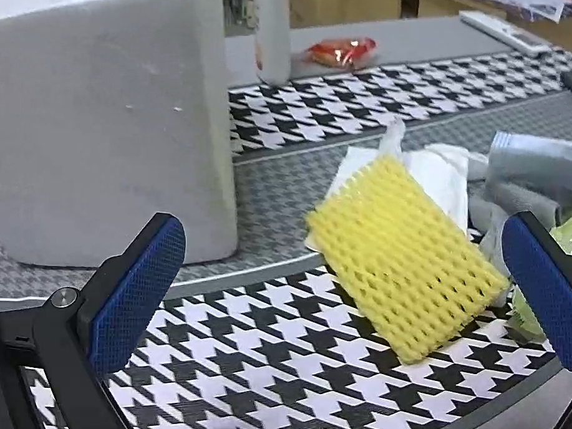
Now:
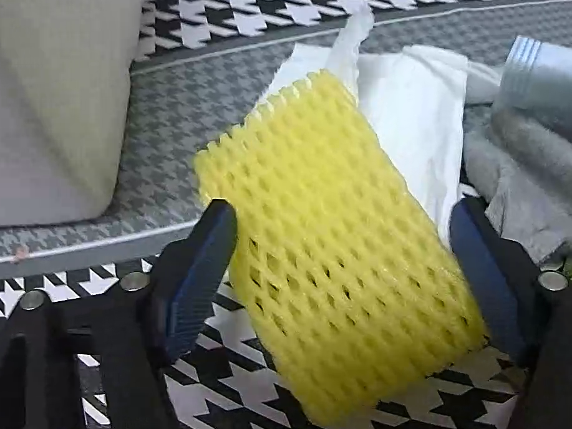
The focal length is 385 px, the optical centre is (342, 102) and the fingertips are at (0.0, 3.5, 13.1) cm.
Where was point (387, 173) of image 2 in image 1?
[437, 214]
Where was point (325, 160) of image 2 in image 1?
[397, 208]
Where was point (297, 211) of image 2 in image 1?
[382, 240]
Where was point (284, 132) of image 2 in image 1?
[366, 193]
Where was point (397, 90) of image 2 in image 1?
[421, 173]
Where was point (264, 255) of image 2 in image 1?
[364, 269]
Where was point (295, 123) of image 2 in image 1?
[372, 187]
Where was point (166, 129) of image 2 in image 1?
[267, 202]
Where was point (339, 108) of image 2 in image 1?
[399, 176]
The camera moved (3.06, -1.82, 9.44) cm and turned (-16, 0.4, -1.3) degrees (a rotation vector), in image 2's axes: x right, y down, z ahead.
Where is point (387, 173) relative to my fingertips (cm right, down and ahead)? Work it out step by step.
Match in image 1: (437, 214)
Lens distortion: too large to triangulate
Depth by eye ≈ 11.6 cm
Right of the camera = (x − centre x) × depth ÷ focal length = (387 − 342) × 11.6 ÷ 385 = 1.4 cm
Down from the camera = (y − centre y) × depth ÷ focal length = (173 − 102) × 11.6 ÷ 385 = 2.1 cm
From the fingertips = (right, down, depth) − fingertips = (1.4, 2.1, 11.6) − (0.0, 3.5, 13.1) = (1.4, -1.4, -1.5) cm
Would closing now pinch that exact spot? maybe
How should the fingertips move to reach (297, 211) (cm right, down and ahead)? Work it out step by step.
Match in image 1: (382, 240)
Lens distortion: too large to triangulate
Depth by eye ≈ 11.6 cm
Right of the camera = (x − centre x) × depth ÷ focal length = (297 − 342) × 11.6 ÷ 385 = -1.4 cm
Down from the camera = (y − centre y) × depth ÷ focal length = (211 − 102) × 11.6 ÷ 385 = 3.3 cm
From the fingertips = (right, down, depth) − fingertips = (-1.4, 3.3, 11.6) − (0.0, 3.5, 13.1) = (-1.4, -0.2, -1.5) cm
Would closing now pinch that exact spot? yes
